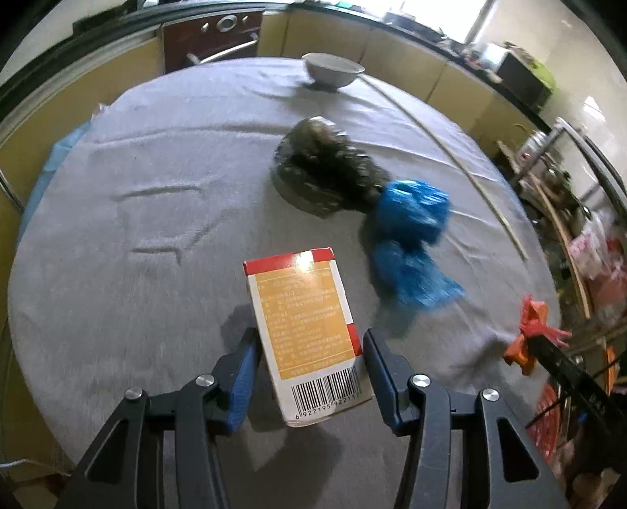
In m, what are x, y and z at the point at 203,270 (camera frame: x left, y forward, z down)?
(0.086, 0.181, 0.012)

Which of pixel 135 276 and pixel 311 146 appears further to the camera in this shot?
pixel 311 146

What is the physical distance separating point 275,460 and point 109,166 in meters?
0.35

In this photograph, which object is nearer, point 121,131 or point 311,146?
point 311,146

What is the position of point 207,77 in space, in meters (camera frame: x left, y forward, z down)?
(0.206, 0.365, -0.357)

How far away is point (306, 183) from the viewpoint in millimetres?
236

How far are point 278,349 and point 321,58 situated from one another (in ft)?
1.75

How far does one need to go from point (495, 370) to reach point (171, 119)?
0.52 meters

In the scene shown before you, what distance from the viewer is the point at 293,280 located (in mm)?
112

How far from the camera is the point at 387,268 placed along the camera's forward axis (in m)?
0.20

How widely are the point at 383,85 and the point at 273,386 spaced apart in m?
0.68

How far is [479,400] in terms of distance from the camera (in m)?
0.06

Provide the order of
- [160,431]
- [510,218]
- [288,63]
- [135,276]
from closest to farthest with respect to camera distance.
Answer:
[160,431] < [135,276] < [510,218] < [288,63]

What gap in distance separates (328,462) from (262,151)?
30.8 centimetres

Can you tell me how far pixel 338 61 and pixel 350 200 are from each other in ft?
1.26

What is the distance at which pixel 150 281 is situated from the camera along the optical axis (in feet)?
0.54

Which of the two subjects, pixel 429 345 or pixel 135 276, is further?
pixel 429 345

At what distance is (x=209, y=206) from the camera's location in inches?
8.36

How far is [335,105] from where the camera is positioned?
0.37m

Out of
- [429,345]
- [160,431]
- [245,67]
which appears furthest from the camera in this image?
[245,67]

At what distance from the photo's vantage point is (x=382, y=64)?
991mm

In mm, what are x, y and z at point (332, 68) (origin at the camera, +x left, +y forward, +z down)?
(-35, 349, -334)

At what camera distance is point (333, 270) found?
120 mm
